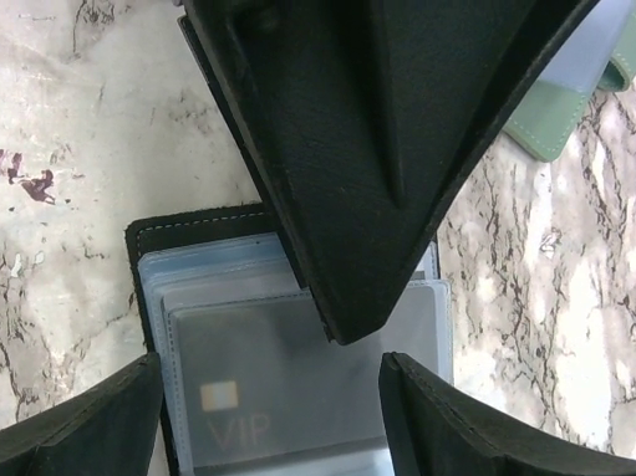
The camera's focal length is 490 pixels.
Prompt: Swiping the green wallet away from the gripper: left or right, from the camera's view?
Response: right

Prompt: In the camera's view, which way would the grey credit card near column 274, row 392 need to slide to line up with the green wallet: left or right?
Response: right

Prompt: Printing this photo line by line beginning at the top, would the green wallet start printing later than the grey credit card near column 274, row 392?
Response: no

